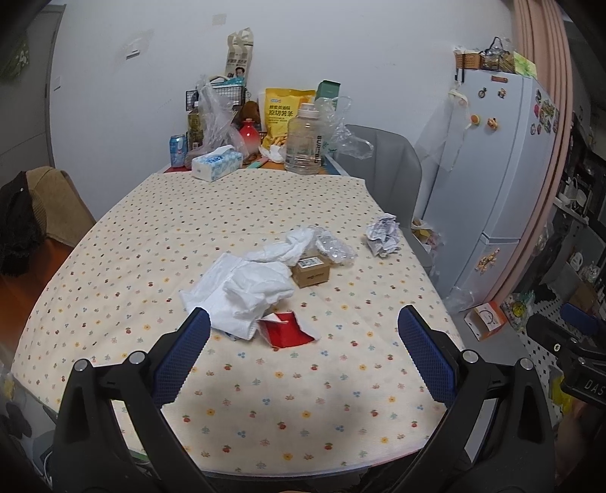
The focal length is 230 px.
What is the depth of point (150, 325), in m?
0.222
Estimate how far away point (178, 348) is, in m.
0.076
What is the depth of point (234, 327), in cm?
21.2
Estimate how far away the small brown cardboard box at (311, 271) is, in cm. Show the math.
Physical size ~ 3.8 cm
Edges: (308, 257), (314, 284)
Apparent size = sqrt((314 - 308)**2 + (284 - 257)**2) = 28 px
Distance = focal length * physical size / apparent size = 230 * 3.8 / 28 = 31.2 cm
